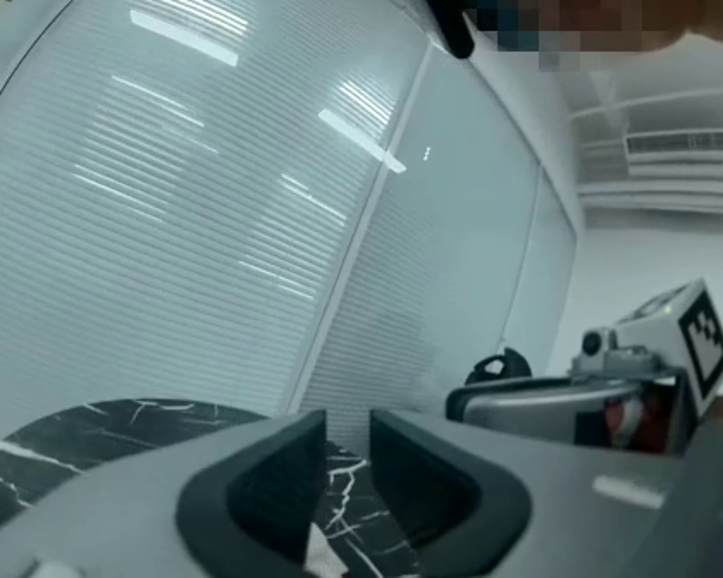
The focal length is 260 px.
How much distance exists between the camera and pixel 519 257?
1402 millimetres

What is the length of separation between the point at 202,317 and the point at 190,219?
245 millimetres

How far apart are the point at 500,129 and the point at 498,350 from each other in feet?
3.934

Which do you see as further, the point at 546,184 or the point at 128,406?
the point at 546,184

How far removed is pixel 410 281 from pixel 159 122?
0.887 m

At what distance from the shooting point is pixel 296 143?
64.4cm

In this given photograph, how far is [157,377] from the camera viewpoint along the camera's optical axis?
1.700 feet

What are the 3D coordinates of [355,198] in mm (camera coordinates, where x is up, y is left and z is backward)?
(276, 15, -768)

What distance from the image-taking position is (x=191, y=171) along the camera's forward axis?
50.9cm

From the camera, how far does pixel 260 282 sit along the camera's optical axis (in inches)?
25.52

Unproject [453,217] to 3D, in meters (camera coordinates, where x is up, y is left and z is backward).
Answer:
(0.288, -0.376, -1.020)

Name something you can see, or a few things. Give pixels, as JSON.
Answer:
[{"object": "telephone", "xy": [331, 573]}, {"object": "veined table", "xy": [71, 442]}]

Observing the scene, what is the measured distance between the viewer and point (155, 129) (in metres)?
0.440

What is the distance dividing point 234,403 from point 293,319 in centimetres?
29.5

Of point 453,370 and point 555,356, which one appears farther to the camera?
point 555,356

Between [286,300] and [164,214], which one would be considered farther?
[286,300]

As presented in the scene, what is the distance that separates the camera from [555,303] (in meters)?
1.905

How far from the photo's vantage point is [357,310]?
0.816 meters
